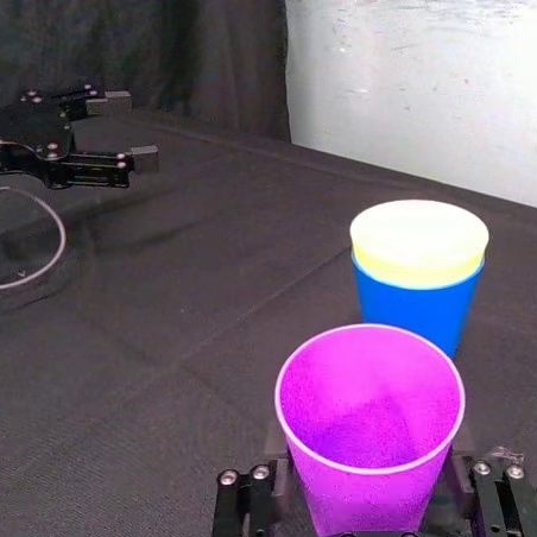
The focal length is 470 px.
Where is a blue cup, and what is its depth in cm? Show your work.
Location: (434, 314)
Edge pixels: (360, 304), (468, 310)
Size in the image = sqrt((468 - 360)^2 + (310 - 304)^2) = 108 px
True size ≈ 5.1 cm
Depth = focal length * true size / size in the image = 470 * 5.1 / 108 = 22.2 cm
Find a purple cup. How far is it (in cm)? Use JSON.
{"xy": [371, 397], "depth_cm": 18.8}
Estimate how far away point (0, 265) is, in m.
0.38
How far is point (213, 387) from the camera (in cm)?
26.6
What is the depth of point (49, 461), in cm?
22.7
